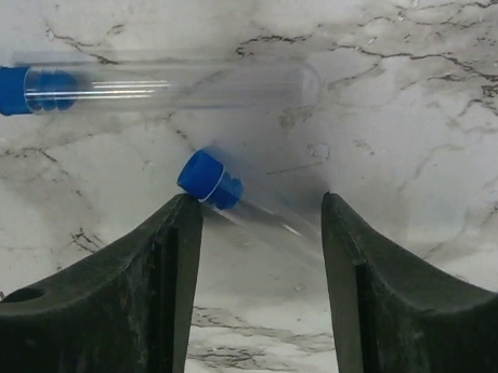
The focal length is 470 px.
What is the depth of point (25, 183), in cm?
14.8
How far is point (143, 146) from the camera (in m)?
0.14
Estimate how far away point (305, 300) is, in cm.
17.6
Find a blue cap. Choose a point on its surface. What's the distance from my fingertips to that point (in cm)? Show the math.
Where the fingertips would meet: at (259, 203), depth: about 14.9 cm
Blue cap: at (205, 181), depth: about 14.1 cm
Ahead = object depth - fingertip depth = 14.1 - 14.9 = -0.8 cm
Right of the fingertips: about -1.6 cm
Down from the fingertips: about -0.8 cm
Total distance = sqrt(ahead^2 + right^2 + down^2) = sqrt((-0.8)^2 + (-1.6)^2 + (-0.8)^2) = 2.0 cm
